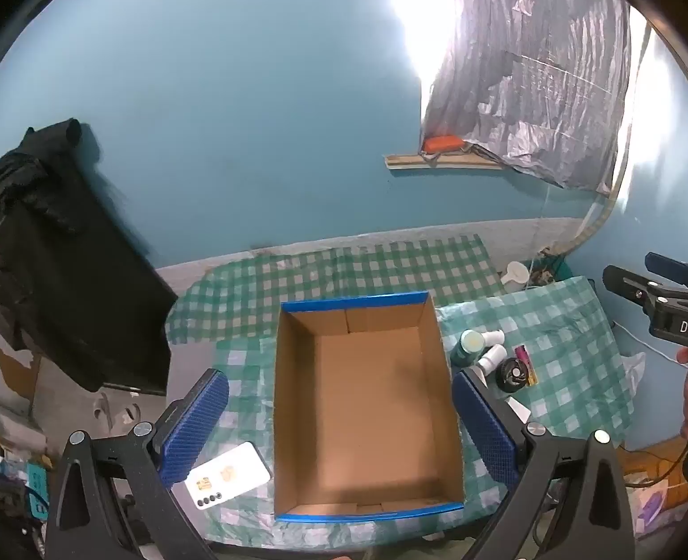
i need the depth for the surface at x=191, y=132
Round it. -> 0.63 meters
Report the depth value at the surface at x=127, y=340. Round it. -> 0.83 meters
Give me the depth of the surface at x=261, y=236. Round it. -> 1.01 meters
Determine whether the surface at x=266, y=113 is located at a distance greater than 1 meter from the camera. Answer yes or no. -> No
